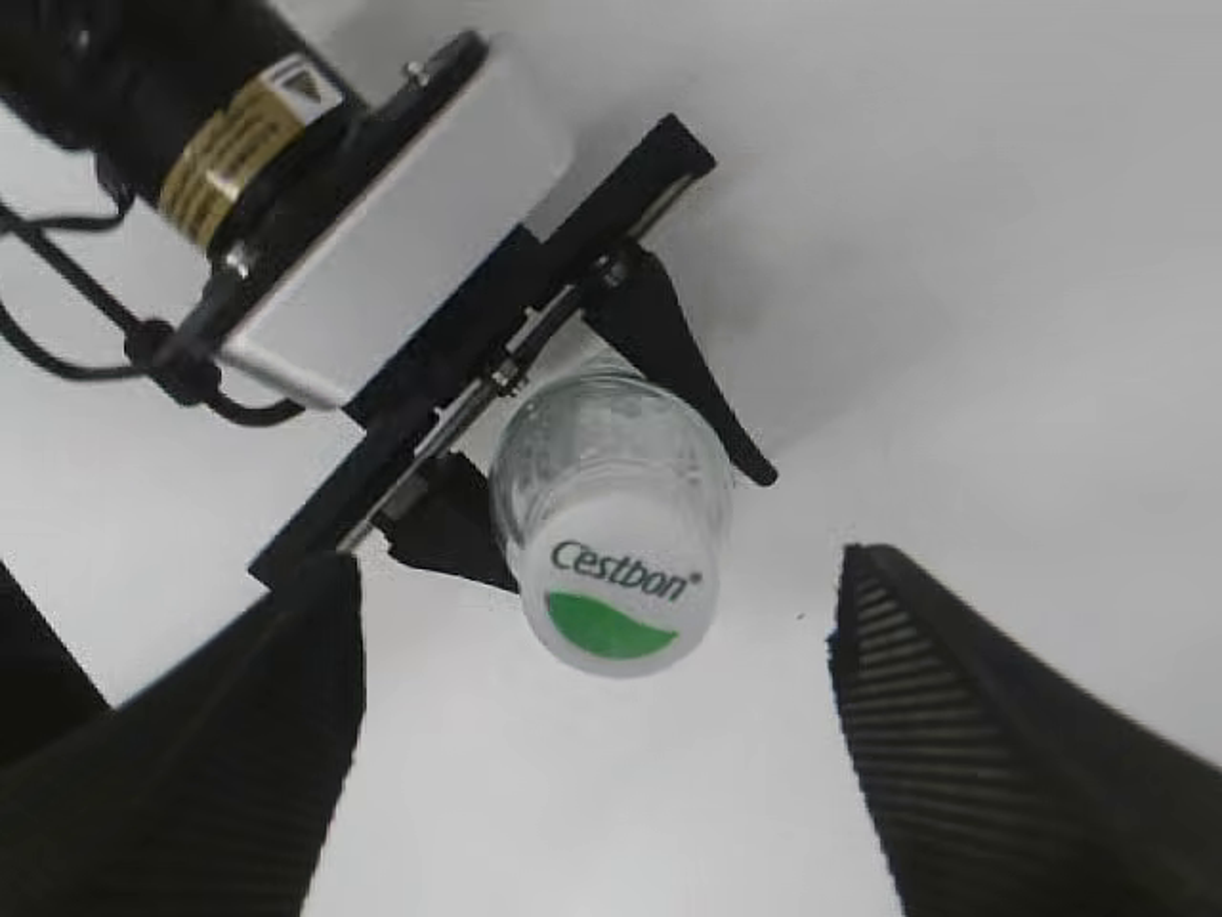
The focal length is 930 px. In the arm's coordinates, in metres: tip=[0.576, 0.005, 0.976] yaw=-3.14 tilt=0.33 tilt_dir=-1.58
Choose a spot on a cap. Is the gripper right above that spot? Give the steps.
Cap: at (625, 593)
Going straight down, the gripper lands at: (603, 575)
Error right in the image ≈ 0.004 m
Error up in the image ≈ -0.003 m
Image right, in the arm's axes = (cos(yaw), sin(yaw)) = (cos(-3.14), sin(-3.14)) = (-1.000, -0.002)
Image up, in the arm's axes = (-sin(yaw), cos(yaw)) = (0.002, -1.000)
Move = error right · image right + error up · image up = 0.004 · (-1.000, -0.002) + (-0.003) · (0.002, -1.000) = (-0.004, 0.003) m
Goal = tip + move = (0.576, 0.005) + (-0.004, 0.003) = (0.572, 0.008) m
Distance to move = √((-0.004)² + 0.003²) = 0.005 m
Lined up (within 0.02 m)? 0.005 < 0.02, so yes
